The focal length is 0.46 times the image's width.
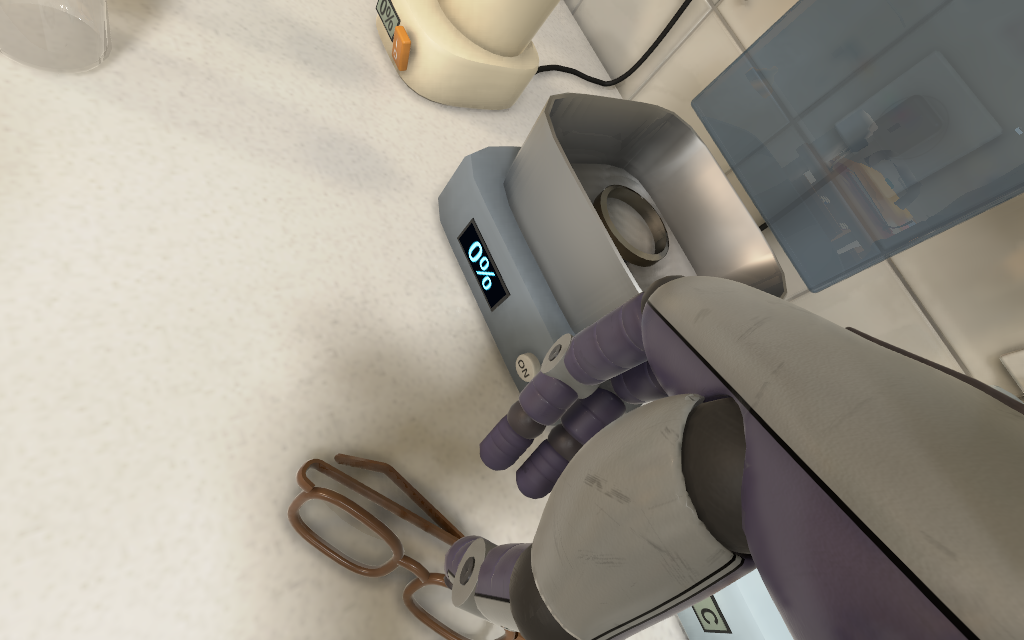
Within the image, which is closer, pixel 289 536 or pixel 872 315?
pixel 289 536

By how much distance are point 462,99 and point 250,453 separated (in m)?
0.326

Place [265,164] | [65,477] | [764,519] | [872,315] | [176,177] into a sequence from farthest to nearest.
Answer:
[872,315]
[265,164]
[176,177]
[65,477]
[764,519]

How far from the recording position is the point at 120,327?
227 mm

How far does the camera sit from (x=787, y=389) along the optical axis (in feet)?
0.230

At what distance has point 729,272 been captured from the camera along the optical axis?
386mm

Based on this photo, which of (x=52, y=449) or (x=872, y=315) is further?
(x=872, y=315)

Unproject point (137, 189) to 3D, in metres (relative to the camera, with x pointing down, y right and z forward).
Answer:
(-0.069, -0.198, 0.258)

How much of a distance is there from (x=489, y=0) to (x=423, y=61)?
67mm

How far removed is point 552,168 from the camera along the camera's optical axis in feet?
0.926

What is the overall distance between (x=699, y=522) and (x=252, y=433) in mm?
225

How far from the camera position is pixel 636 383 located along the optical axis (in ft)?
0.557

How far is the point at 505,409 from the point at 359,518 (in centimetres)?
12.8

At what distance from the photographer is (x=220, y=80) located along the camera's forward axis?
1.034 ft

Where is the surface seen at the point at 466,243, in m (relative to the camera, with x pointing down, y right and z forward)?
(-0.052, -0.031, 0.334)

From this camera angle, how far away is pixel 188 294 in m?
0.249

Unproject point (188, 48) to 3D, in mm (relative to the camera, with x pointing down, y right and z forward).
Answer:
(-174, -207, 313)

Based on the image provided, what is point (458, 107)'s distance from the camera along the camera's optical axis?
1.418 feet

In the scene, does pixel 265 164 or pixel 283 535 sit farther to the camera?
pixel 265 164

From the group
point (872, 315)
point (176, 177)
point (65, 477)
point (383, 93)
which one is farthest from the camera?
point (872, 315)

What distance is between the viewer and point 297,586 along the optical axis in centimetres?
21.9

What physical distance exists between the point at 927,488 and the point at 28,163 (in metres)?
0.347
